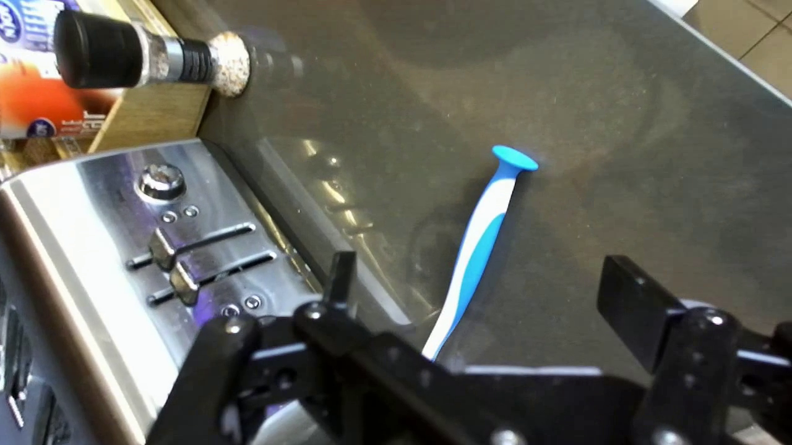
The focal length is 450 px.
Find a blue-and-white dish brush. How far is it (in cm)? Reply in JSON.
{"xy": [473, 262], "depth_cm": 32.1}
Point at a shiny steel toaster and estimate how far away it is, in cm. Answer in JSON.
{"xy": [112, 247], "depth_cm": 34.0}
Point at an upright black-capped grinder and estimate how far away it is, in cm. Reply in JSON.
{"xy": [151, 59], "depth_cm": 37.3}
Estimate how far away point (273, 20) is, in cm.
40.9
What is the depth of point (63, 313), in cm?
31.3
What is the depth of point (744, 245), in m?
0.236
